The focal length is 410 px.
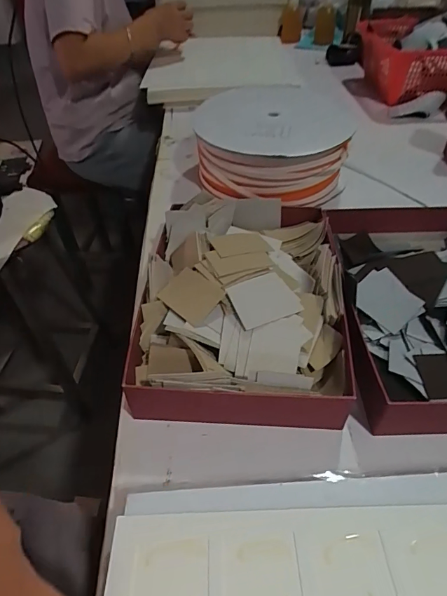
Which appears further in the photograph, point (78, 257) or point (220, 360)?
point (78, 257)

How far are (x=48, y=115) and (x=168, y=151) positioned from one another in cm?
50.0

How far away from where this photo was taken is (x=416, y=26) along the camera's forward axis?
94.7 cm

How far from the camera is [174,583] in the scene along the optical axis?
0.882 feet

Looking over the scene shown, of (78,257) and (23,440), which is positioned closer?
(23,440)

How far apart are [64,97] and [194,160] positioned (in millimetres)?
506

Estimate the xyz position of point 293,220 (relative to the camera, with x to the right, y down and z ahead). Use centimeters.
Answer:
(9.5, -10.5, 55.8)

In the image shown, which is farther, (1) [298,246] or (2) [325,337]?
(1) [298,246]

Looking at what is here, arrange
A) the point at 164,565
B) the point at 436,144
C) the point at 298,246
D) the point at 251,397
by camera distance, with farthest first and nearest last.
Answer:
the point at 436,144, the point at 298,246, the point at 251,397, the point at 164,565

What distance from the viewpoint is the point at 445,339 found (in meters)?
0.42

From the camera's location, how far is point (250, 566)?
0.906 feet

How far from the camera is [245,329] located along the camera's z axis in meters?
0.40

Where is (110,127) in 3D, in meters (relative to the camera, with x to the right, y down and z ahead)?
(-0.273, -0.410, 0.990)

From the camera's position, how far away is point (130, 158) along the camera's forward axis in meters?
1.03

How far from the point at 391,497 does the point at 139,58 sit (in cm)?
105.9

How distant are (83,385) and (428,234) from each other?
1.01 meters

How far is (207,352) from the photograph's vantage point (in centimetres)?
39.9

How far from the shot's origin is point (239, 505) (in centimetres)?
30.5

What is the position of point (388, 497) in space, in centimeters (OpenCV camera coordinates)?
(12.3, 14.8, 30.5)

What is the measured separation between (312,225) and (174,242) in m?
0.18

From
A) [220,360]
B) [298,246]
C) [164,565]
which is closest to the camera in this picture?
[164,565]

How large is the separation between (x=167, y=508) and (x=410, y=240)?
469 millimetres

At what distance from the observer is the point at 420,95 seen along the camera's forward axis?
2.869 ft
